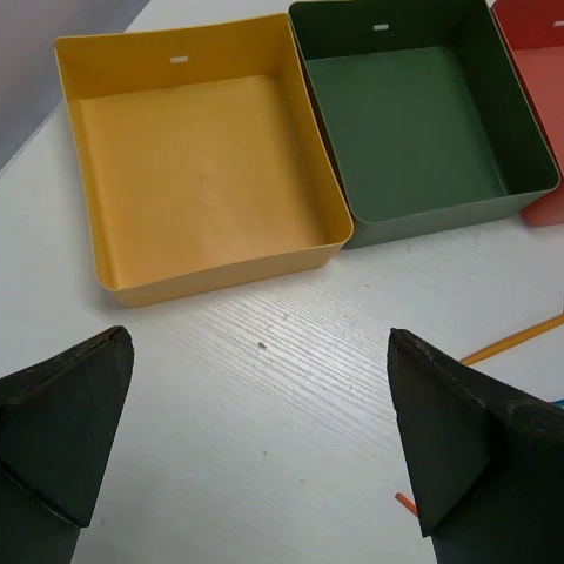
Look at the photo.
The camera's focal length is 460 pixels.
Prompt: whats the distance to the green box located at <430, 129> from the gripper fingers
Response: 36 cm.

Prompt: How far forward is the yellow box located at <214, 193>, measured from the fingertips along where the gripper points?
Response: 22 cm.

Prompt: Which way to the yellow box located at <214, 193> from the tool tip, left or right?
Response: Left.

